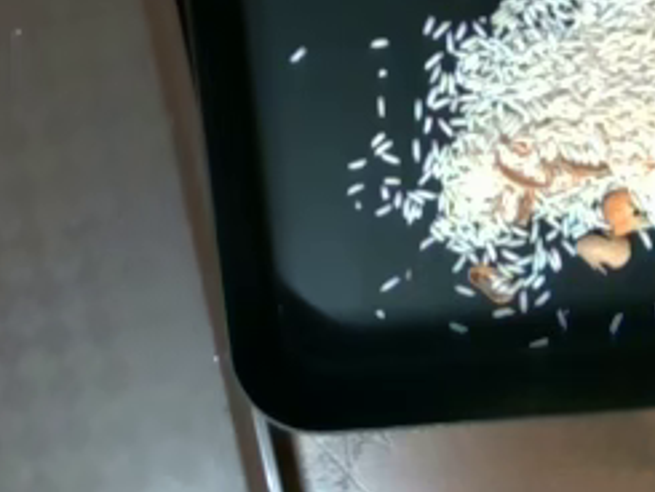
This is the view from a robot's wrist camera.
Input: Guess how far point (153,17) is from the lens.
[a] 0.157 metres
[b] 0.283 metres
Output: [b] 0.283 metres
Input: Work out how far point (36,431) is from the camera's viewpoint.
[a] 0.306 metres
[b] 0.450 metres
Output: [a] 0.306 metres
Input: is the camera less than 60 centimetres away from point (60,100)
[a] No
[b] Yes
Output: [b] Yes
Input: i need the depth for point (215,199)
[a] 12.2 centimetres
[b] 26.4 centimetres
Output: [b] 26.4 centimetres
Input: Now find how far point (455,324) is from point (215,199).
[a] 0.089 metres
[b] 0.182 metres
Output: [a] 0.089 metres
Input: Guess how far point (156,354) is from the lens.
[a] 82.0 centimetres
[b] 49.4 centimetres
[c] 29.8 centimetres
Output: [c] 29.8 centimetres
